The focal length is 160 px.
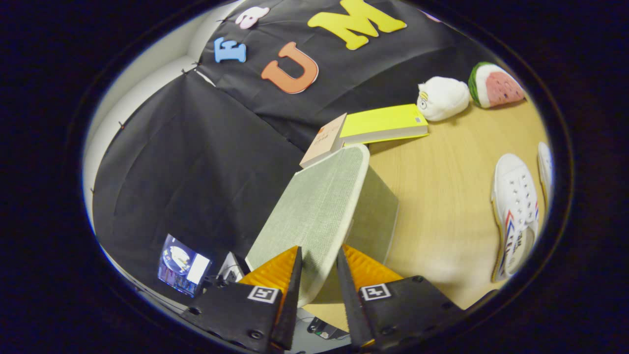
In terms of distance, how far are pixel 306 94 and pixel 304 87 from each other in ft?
0.173

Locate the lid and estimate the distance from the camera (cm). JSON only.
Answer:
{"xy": [314, 211], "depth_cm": 18.6}

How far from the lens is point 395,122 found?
0.398 m

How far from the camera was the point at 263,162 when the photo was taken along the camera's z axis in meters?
0.972

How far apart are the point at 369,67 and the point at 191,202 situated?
125.6cm

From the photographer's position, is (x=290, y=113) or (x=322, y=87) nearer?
(x=322, y=87)

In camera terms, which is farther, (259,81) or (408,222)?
(259,81)

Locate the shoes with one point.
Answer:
[516, 206]

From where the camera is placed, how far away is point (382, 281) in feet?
0.243

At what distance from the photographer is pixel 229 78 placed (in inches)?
30.78

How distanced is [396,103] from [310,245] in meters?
0.737

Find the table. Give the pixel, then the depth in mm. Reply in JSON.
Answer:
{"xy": [442, 206], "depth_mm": 222}

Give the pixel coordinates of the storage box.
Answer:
(376, 216)

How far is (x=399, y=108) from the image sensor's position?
0.440 metres

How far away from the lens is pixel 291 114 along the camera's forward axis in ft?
2.972

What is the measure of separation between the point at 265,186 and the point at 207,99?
35.11 inches

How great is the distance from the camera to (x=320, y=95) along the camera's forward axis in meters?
0.724

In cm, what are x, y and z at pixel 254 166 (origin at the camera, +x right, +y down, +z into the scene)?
(-40.8, -10.2, 94.5)

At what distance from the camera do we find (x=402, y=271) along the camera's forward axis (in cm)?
19.3

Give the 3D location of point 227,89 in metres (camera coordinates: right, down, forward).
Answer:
(-0.691, -0.786, 0.848)

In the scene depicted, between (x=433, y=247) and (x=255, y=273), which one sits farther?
(x=433, y=247)
